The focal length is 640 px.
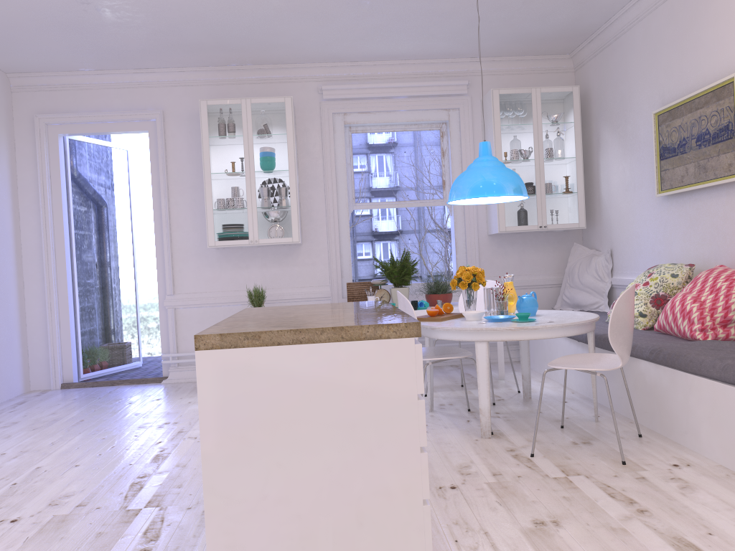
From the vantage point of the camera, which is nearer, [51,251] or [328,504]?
[328,504]

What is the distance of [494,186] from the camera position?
416 cm

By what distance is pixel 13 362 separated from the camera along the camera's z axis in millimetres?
5653

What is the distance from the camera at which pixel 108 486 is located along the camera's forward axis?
310 cm

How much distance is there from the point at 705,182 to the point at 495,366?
252 cm

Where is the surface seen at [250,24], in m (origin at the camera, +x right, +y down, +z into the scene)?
(-0.91, -1.96, 4.96)

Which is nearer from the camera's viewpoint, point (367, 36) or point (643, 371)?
point (643, 371)

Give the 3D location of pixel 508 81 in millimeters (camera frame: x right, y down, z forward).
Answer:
(1369, -1885, 6180)

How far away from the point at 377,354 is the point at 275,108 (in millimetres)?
4256

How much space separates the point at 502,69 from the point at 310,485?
525 cm

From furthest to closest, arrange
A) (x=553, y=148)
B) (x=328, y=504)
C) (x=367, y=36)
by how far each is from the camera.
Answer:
(x=553, y=148) → (x=367, y=36) → (x=328, y=504)

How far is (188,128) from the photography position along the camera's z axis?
19.7 feet

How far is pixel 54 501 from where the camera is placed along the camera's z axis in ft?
9.66

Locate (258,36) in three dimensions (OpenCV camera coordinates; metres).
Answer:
(-0.90, -1.96, 5.24)

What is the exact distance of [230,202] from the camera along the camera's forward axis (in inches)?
222

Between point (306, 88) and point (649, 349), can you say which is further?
point (306, 88)

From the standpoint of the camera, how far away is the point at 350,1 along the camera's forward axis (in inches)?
182

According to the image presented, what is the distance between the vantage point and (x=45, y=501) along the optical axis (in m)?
2.94

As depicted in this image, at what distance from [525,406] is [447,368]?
169cm

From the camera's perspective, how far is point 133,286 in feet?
22.8

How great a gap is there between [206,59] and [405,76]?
1859mm

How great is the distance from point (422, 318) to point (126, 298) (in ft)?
13.2

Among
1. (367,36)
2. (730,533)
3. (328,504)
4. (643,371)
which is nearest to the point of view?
(328,504)
